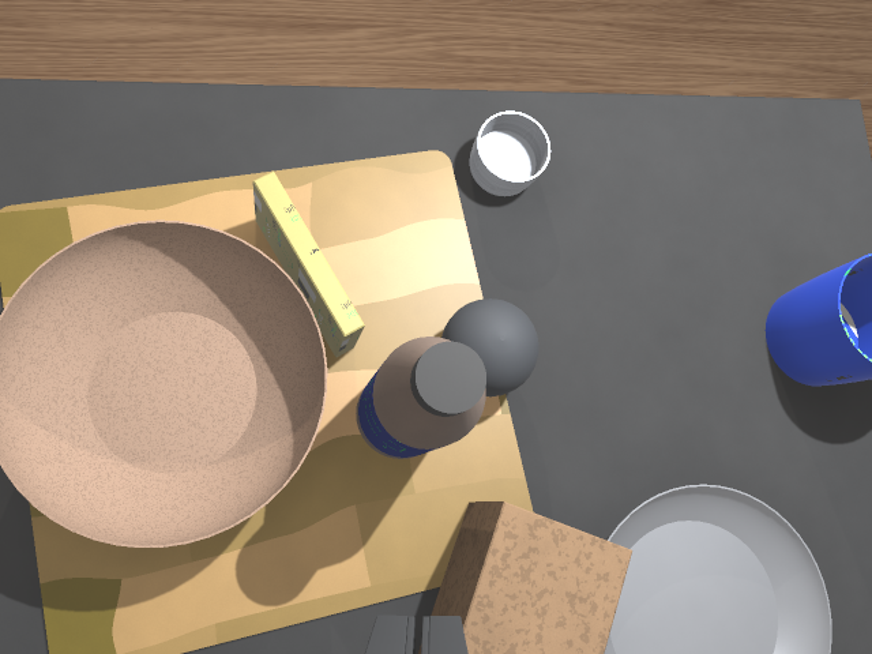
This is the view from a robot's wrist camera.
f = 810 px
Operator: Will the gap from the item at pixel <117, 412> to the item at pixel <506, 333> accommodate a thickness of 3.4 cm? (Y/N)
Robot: Y
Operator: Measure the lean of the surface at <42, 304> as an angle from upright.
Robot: ~28 degrees
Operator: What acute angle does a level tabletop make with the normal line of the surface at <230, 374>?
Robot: ~90 degrees
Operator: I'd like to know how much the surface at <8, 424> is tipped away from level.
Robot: ~66 degrees
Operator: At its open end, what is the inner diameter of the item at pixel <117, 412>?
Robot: ~15.9 cm
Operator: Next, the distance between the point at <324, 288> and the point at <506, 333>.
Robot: ~9.9 cm
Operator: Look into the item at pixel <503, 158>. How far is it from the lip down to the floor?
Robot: ~2.1 cm
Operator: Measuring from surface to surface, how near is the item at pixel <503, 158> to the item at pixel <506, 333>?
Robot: ~7.5 cm
